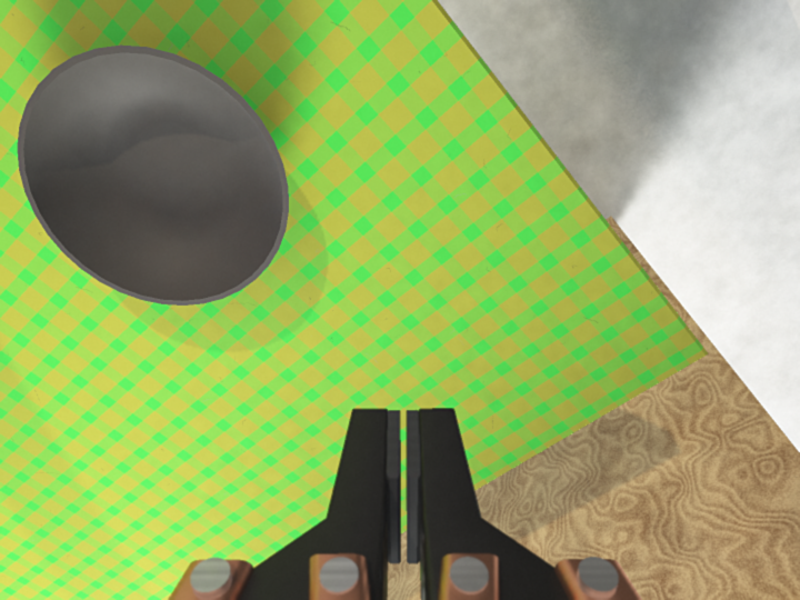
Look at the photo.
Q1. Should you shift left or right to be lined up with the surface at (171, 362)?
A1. Relative to my fingers, the surface at (171, 362) is on my left.

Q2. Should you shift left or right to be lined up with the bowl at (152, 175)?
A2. Relative to my fingers, the bowl is on my left.

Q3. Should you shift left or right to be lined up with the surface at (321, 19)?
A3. Relative to my fingers, the surface at (321, 19) is on my left.

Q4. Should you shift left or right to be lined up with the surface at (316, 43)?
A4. Relative to my fingers, the surface at (316, 43) is on my left.

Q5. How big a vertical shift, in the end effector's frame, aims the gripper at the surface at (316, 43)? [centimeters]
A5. In the wrist camera image, the vertical offset of the surface at (316, 43) from the gripper's pointing line is 3.8 centimetres up.

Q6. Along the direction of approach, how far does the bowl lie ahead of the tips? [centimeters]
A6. The bowl lies ahead of the gripper tips, along the gripper axis, by 22.8 centimetres.

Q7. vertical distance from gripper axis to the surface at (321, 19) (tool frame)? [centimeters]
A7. The up/down offset of the surface at (321, 19) from the tool axis, in the gripper frame, is 4.8 centimetres up.

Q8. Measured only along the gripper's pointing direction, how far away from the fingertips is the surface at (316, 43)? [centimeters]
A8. Along where the gripper points, the separation between its tips and the surface at (316, 43) is 23.2 centimetres.

